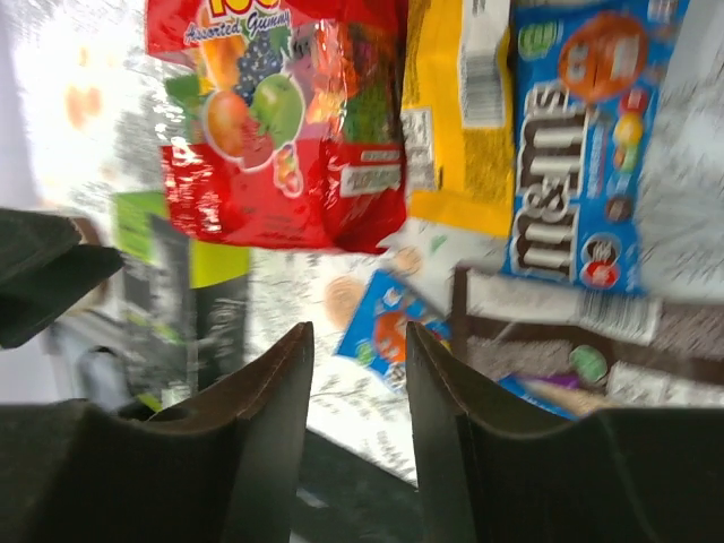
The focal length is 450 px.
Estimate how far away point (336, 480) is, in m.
0.35
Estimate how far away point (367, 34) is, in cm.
20.0
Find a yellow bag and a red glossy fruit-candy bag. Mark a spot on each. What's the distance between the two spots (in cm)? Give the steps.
Yellow bag: pixel (458, 85), depth ≈ 19.6 cm
Red glossy fruit-candy bag: pixel (295, 164), depth ≈ 21.8 cm
Gap across the image ≈ 8.1 cm
Depth gap = 21.8 − 19.6 = 2.2 cm
Total distance = √(gap across the image² + depth gap²) = √(8.1² + 2.2²) = 8.4 cm
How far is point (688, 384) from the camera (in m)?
0.18
